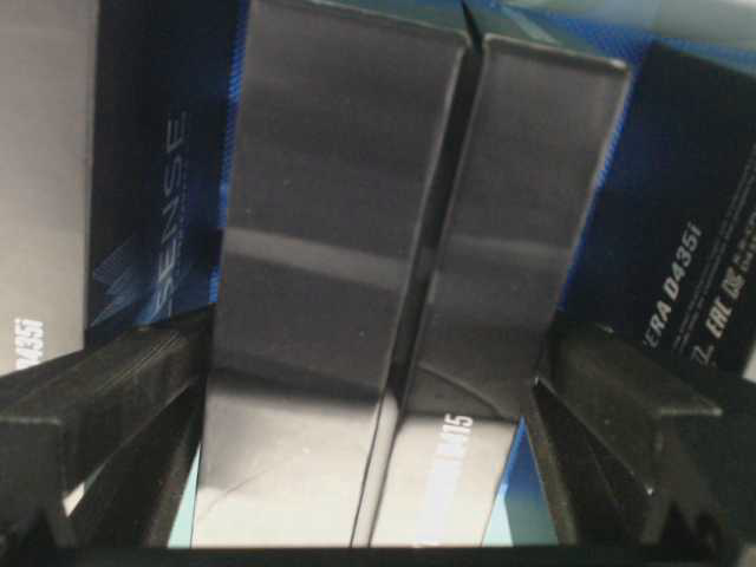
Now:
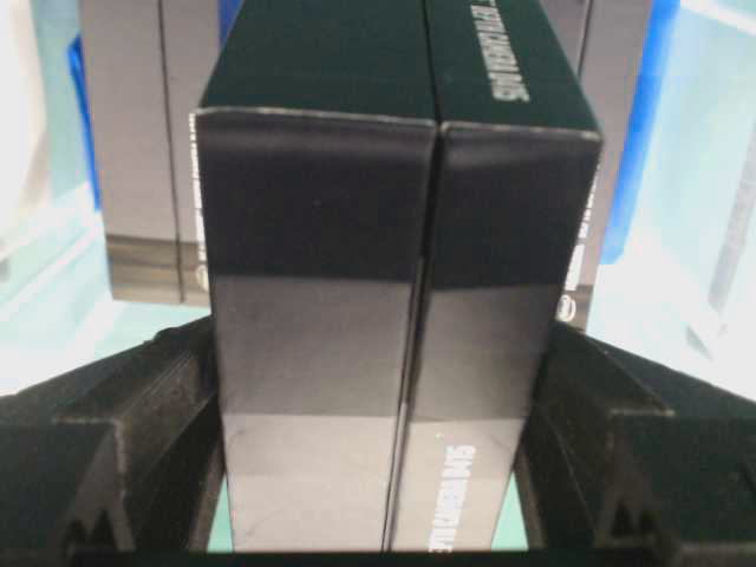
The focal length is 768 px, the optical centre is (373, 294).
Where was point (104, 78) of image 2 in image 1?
out of view
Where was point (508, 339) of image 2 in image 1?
moved
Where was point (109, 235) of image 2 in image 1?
out of view
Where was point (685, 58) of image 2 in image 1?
out of view
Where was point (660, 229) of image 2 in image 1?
out of view
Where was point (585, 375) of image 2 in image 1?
on the gripper
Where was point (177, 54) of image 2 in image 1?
out of view
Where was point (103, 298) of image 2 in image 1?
out of view
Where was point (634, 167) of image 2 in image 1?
out of view
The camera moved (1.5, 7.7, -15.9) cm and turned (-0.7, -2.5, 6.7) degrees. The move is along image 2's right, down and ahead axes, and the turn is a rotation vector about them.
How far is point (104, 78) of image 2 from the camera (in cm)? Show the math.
Match in image 1: out of view, so can't triangulate
Estimated depth ≈ 28.7 cm
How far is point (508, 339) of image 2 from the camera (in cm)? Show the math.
Match in image 1: it moved, so can't triangulate
Estimated depth ≈ 12.0 cm
